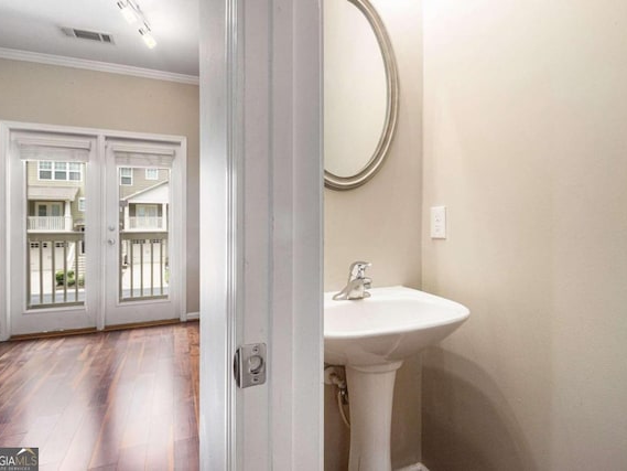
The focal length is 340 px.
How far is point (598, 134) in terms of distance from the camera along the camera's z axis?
2.85 ft

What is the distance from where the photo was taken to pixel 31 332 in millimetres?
3372

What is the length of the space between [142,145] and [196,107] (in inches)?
27.6

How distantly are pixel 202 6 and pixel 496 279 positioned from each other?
114cm

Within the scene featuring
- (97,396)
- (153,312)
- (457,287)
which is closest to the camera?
(457,287)

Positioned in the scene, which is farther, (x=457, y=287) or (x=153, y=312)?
(x=153, y=312)

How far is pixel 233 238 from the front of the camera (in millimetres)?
469

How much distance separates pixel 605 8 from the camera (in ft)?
2.79

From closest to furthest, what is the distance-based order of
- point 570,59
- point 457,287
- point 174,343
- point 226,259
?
1. point 226,259
2. point 570,59
3. point 457,287
4. point 174,343

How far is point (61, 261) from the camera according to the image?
348 cm

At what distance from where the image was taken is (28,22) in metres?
2.75

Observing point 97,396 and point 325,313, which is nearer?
point 325,313

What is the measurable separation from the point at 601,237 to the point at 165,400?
7.60ft

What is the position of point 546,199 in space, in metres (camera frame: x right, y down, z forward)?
(0.68, -0.11, 0.99)

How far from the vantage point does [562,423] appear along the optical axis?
37.9 inches

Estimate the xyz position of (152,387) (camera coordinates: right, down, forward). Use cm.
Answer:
(-107, 102, 231)

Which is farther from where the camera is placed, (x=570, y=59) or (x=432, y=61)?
(x=432, y=61)

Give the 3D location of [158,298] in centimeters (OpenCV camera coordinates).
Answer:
(-171, 69, 382)

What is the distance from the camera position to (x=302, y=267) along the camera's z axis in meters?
0.50

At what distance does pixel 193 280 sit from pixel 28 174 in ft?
6.05

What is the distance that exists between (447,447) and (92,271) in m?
3.58

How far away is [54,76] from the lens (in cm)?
334

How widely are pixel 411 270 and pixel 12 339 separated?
12.6 ft
